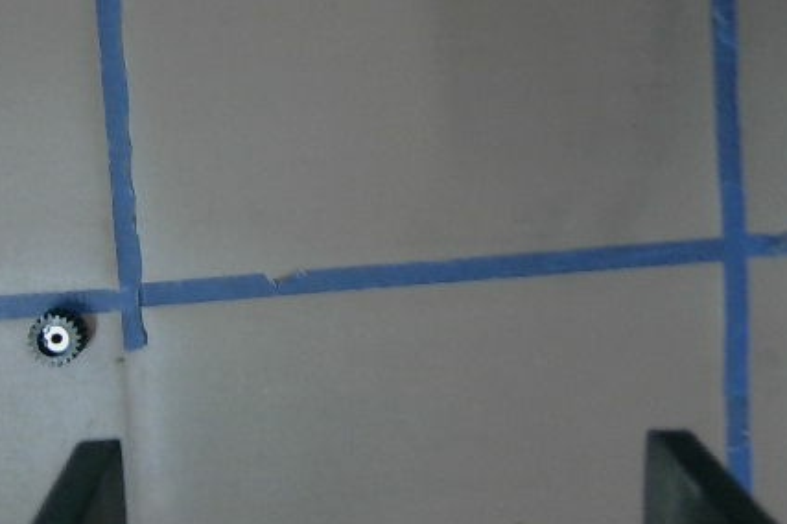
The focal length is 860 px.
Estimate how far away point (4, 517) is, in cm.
35.6
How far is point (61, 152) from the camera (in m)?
0.345
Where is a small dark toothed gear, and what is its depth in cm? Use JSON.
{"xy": [59, 331], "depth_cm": 34.9}
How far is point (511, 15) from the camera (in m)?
0.343
